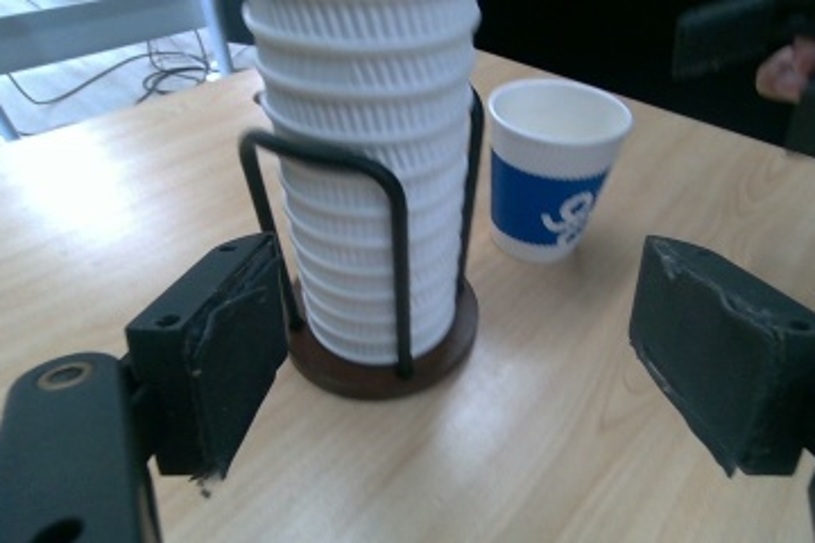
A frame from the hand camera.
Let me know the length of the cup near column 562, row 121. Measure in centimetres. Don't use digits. Eleven centimetres
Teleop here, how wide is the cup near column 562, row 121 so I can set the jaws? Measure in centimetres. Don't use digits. Six centimetres
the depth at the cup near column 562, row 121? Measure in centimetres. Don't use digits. Thirty-one centimetres
